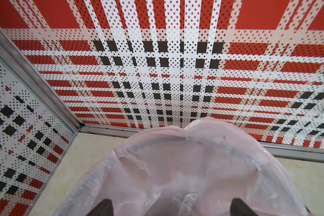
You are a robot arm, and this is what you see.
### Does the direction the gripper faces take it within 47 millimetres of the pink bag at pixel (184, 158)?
Yes.

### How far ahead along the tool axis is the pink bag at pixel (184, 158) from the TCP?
82 millimetres.

